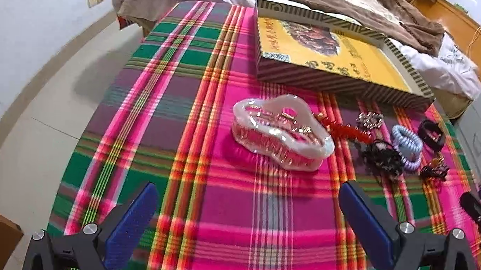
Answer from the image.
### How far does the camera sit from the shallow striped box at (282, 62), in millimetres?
239 mm.

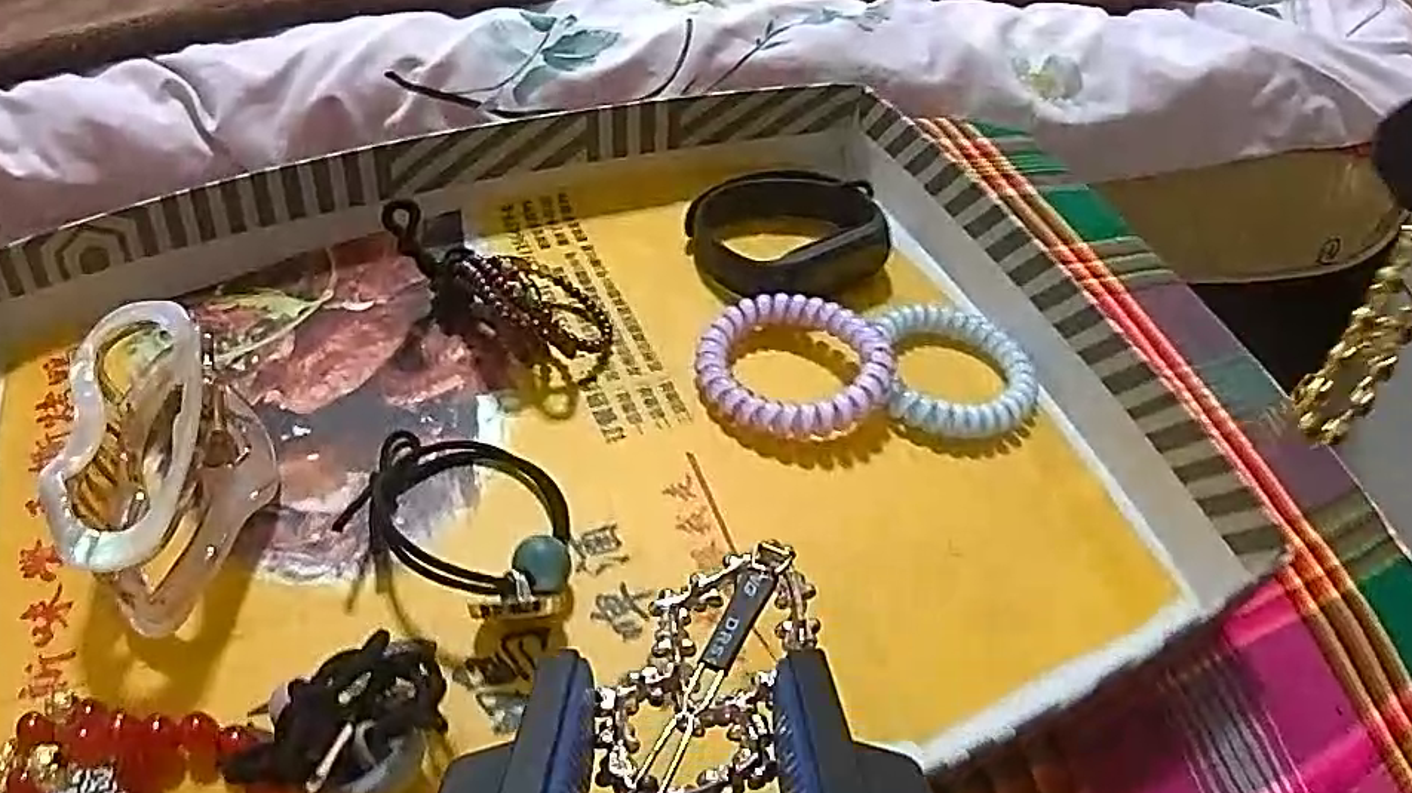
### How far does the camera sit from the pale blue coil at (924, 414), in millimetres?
244 mm.

